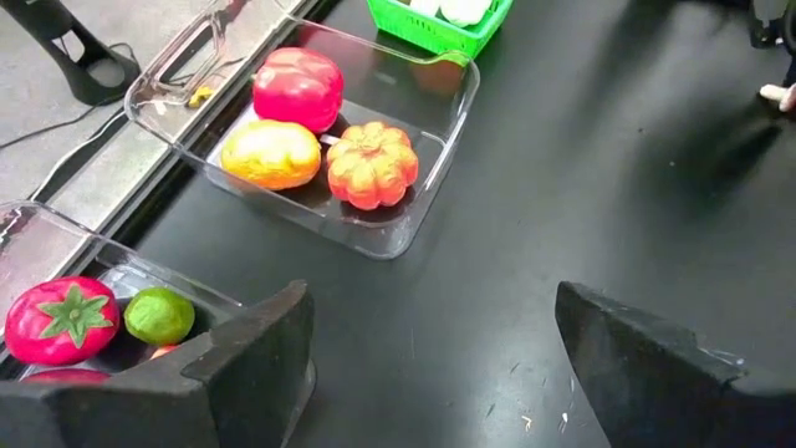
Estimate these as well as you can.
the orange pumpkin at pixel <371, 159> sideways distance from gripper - left by 1.4 inches
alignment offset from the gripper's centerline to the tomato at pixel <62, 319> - left by 10.3 inches, then down by 4.3 inches
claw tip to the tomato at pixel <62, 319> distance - 12.7 inches
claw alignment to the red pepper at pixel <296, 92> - left by 4.2 inches, then up by 1.8 inches
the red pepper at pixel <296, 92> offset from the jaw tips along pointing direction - 11.4 inches
